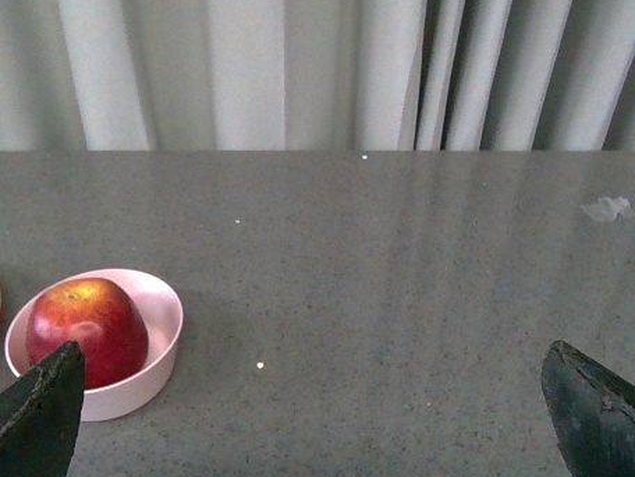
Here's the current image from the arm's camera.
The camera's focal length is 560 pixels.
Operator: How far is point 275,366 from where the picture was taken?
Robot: 0.411 m.
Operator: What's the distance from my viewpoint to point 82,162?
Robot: 0.675 m.
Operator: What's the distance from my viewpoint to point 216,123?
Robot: 0.700 m.
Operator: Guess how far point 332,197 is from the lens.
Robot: 0.626 m.
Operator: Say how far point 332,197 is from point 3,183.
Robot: 0.385 m.
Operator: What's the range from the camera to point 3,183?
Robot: 0.620 m.
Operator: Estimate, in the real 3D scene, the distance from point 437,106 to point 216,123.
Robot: 0.276 m.
